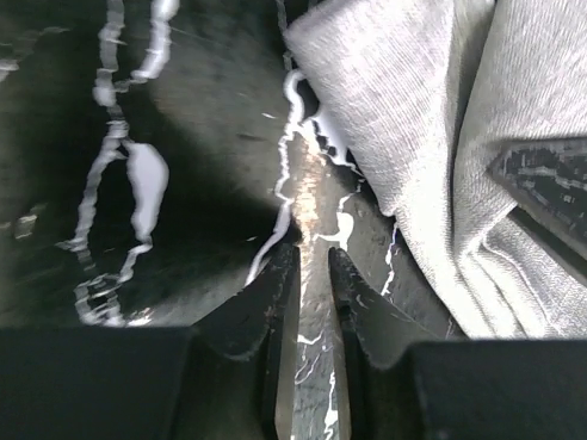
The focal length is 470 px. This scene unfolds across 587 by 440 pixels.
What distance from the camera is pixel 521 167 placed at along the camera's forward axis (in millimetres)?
139

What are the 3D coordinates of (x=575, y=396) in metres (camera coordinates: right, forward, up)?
(0.019, 0.031, -0.012)

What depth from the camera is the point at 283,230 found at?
0.154 meters

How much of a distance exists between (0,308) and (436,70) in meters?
0.137

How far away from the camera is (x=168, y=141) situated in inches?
5.00

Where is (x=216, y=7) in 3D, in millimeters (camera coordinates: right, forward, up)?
(-20, 120, 56)

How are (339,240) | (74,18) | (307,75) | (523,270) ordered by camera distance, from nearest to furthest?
(74,18) → (307,75) → (339,240) → (523,270)

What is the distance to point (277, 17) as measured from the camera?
0.128 metres

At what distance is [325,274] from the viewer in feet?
0.556

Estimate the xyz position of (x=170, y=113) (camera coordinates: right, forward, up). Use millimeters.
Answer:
(-33, 124, 28)

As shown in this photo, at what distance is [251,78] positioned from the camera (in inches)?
5.16

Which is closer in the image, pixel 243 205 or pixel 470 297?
pixel 243 205

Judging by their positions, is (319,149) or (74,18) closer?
(74,18)

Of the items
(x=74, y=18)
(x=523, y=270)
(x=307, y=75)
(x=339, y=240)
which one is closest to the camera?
(x=74, y=18)

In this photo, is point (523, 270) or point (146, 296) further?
point (523, 270)

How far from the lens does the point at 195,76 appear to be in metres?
0.124

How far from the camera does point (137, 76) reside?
0.386ft

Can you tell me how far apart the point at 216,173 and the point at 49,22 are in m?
0.055

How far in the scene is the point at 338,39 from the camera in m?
0.122

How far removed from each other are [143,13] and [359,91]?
0.061 meters

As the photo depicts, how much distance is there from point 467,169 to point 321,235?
0.185ft

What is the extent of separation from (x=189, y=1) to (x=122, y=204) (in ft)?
0.183

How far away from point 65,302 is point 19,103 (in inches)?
2.10
